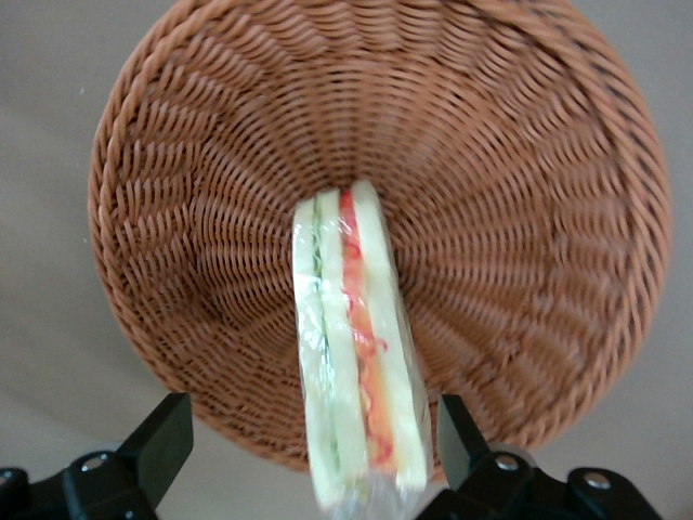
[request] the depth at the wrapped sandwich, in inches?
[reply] 7.2
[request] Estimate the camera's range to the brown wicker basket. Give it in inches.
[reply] 8.8
